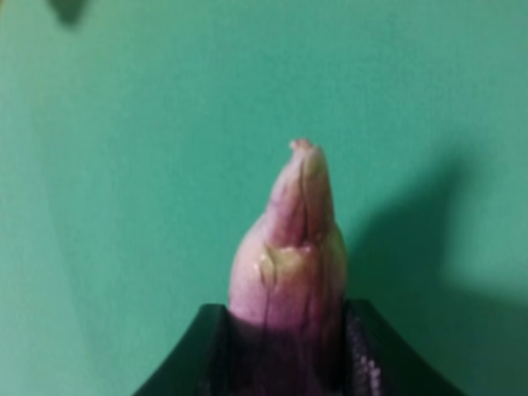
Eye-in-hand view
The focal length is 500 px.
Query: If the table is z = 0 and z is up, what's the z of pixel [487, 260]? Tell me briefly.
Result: Its height is 0 mm.
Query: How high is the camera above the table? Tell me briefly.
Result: The camera is at 138 mm.
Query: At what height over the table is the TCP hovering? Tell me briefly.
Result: The drop is 37 mm.
